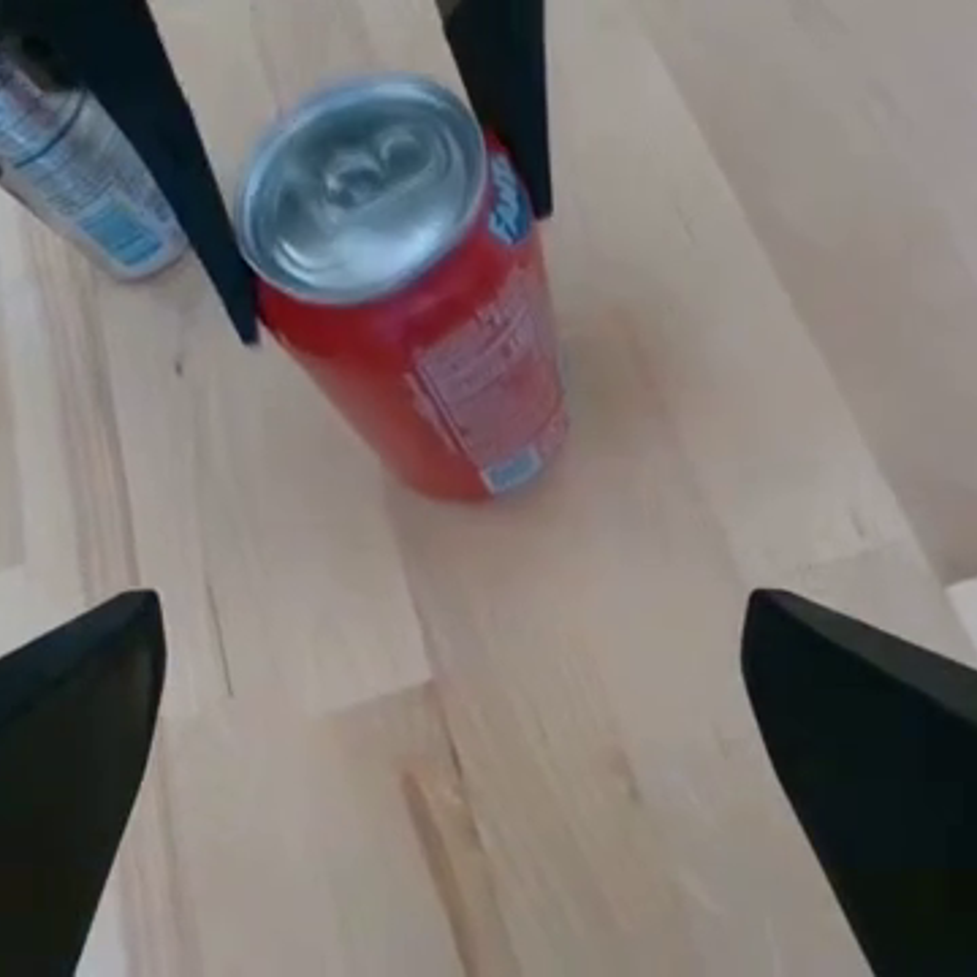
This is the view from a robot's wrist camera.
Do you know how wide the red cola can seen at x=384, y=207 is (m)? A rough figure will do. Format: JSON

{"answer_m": 0.06}

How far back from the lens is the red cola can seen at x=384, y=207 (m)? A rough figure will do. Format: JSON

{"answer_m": 0.18}

